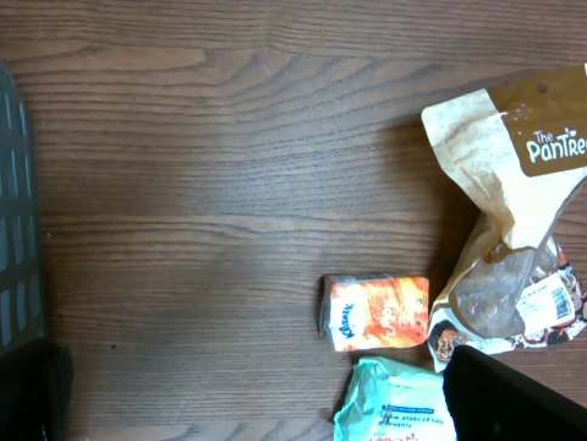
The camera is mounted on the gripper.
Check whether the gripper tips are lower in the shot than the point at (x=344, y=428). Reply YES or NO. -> NO.
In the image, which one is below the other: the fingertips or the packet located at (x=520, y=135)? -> The fingertips.
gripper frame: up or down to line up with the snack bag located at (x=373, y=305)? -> down
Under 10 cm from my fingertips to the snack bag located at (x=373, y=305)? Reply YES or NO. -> NO.
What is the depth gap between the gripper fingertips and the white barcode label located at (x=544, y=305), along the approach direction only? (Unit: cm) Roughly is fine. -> 17
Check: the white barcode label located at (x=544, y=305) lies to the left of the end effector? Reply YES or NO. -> NO.
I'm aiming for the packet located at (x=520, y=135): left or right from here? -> right
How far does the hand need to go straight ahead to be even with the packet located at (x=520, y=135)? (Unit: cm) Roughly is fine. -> 18
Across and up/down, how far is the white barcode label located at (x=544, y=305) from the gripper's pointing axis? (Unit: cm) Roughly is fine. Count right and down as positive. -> 22, 12
